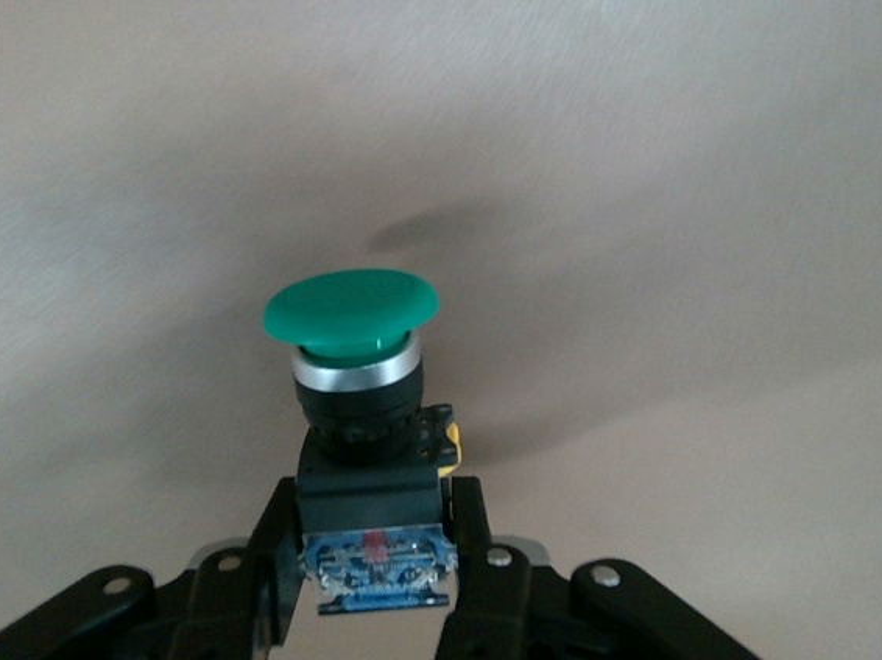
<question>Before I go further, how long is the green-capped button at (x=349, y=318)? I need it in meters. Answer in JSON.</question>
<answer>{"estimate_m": 0.037}</answer>
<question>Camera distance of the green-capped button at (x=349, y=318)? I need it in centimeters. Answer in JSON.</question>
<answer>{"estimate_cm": 12.8}</answer>
